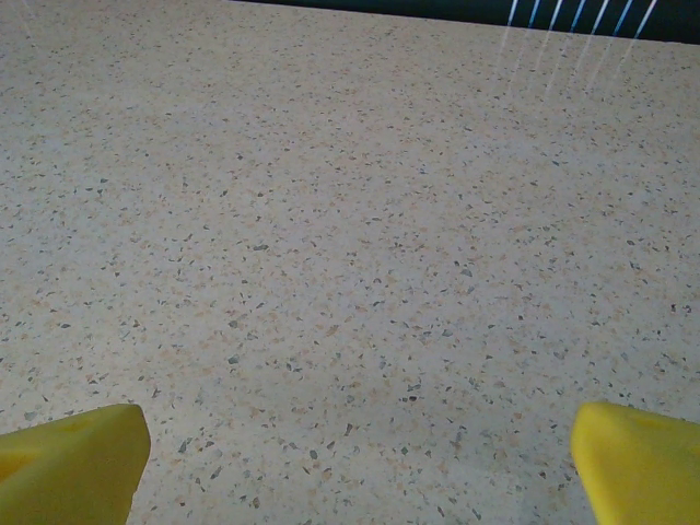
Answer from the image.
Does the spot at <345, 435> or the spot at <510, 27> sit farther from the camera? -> spot at <510, 27>
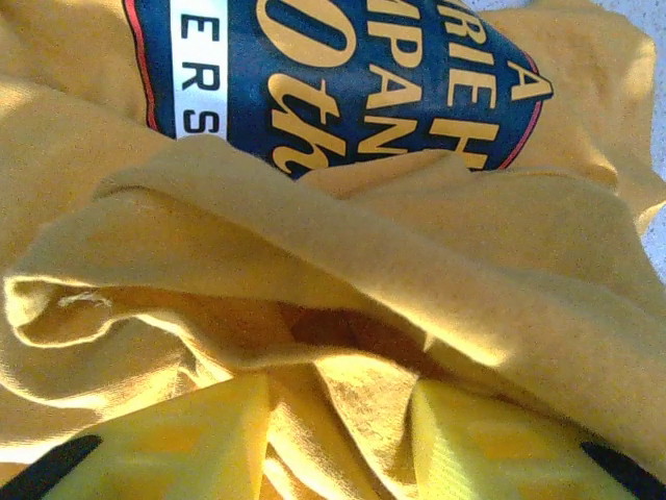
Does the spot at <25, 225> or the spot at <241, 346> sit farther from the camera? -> spot at <25, 225>
